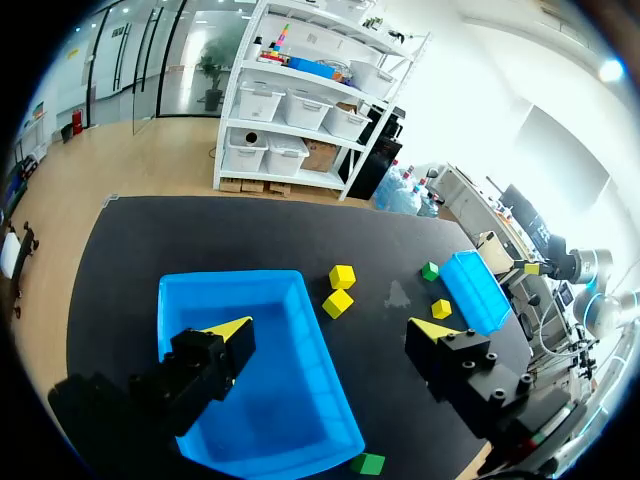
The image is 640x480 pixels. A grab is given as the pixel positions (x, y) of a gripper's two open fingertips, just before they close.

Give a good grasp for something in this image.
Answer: [[323, 294], [347, 317]]

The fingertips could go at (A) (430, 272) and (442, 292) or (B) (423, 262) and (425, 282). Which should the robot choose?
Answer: B

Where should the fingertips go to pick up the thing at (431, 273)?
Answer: [[421, 263], [434, 283]]

